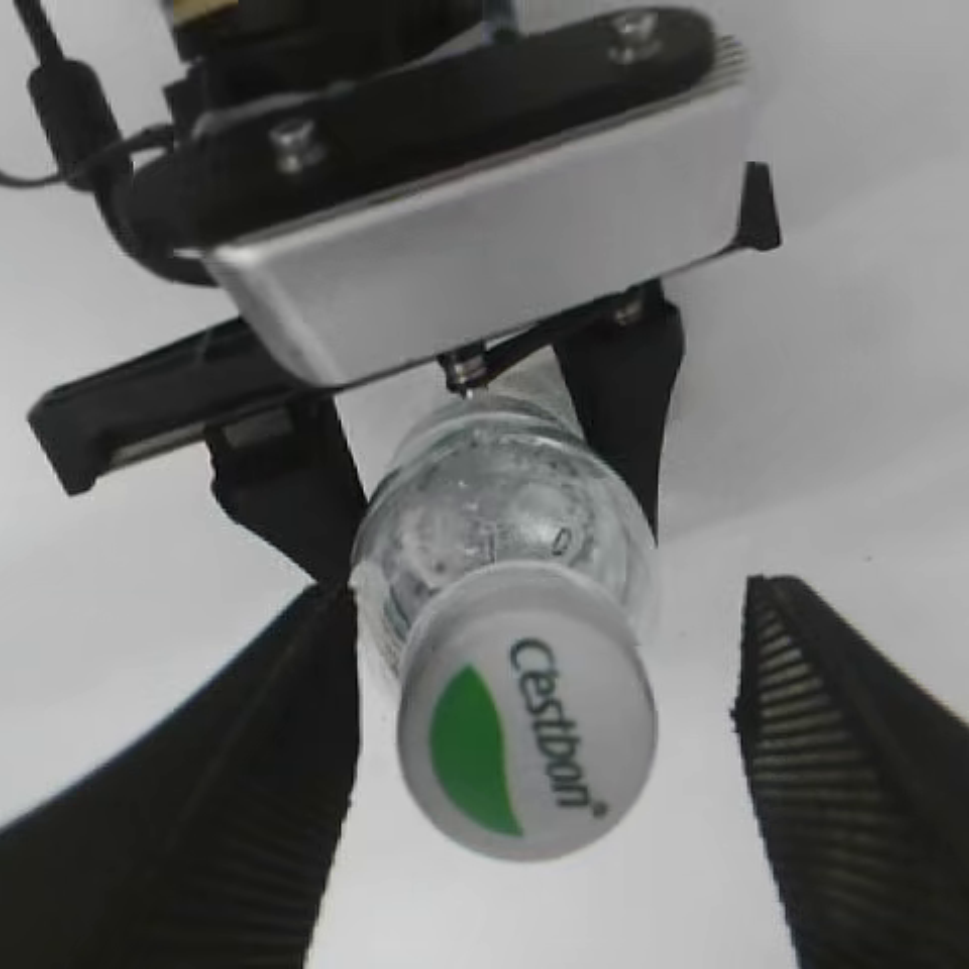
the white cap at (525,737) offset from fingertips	0.1 inches to the left, 0.1 inches down and 0.4 inches back.
